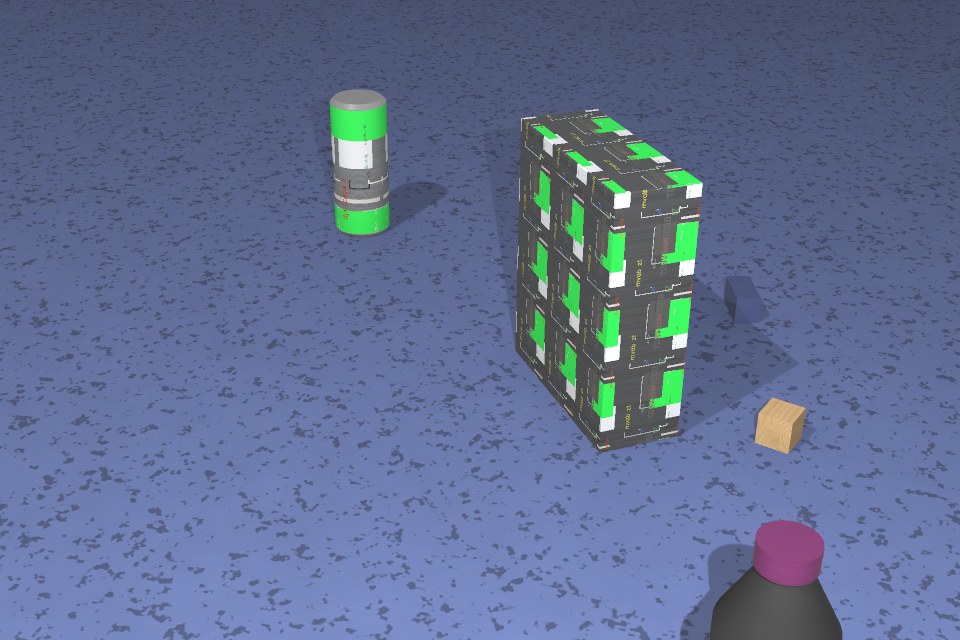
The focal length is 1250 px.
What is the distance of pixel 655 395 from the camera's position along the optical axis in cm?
88.9

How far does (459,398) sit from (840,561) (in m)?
0.310

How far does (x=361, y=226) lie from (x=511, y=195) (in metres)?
0.186

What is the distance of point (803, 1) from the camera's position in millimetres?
2061

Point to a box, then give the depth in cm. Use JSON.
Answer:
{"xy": [605, 275], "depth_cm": 83.6}

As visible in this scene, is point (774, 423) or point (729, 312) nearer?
point (774, 423)

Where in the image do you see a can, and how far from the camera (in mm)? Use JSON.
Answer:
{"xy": [360, 162], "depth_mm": 1180}

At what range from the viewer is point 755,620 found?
0.556 m

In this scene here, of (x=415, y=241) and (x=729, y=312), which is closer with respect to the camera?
(x=729, y=312)

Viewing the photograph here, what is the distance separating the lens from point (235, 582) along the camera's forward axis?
2.520 ft

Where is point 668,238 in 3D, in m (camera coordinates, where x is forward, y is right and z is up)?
(0.832, 0.125, 0.054)

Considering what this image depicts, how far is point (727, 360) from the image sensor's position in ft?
3.328

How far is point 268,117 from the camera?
5.014ft

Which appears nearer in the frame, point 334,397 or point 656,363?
point 656,363

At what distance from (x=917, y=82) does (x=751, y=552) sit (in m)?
1.076

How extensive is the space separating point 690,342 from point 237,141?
655 mm

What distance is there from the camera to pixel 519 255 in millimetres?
980

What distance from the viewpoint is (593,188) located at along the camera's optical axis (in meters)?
0.831

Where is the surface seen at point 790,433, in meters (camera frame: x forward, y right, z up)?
(0.889, 0.220, -0.080)
